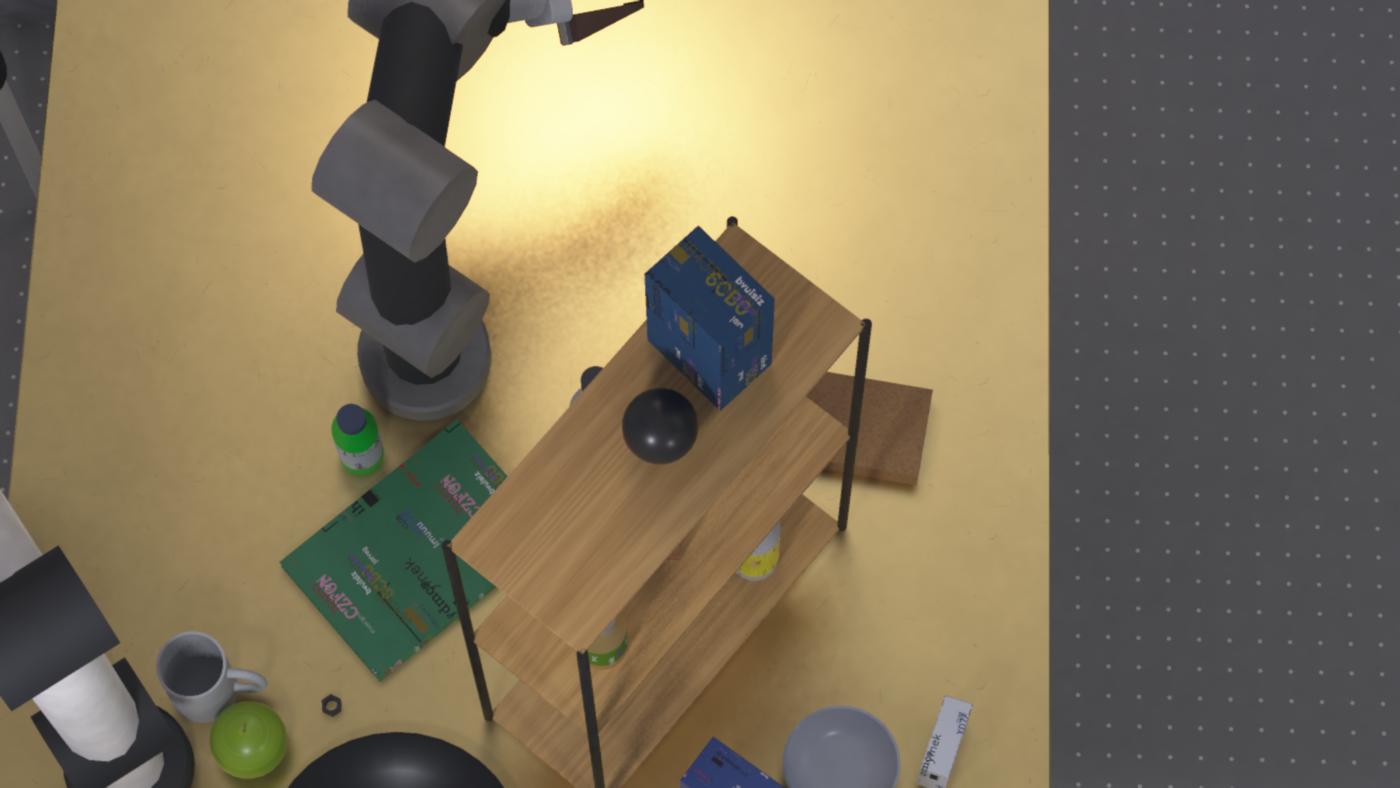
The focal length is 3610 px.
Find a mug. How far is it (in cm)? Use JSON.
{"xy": [201, 676], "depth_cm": 373.1}
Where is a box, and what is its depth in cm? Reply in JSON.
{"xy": [709, 317], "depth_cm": 302.0}
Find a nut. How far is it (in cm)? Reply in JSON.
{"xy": [336, 709], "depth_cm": 371.3}
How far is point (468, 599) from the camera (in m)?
3.75
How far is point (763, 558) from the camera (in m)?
3.69
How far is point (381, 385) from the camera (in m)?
3.80
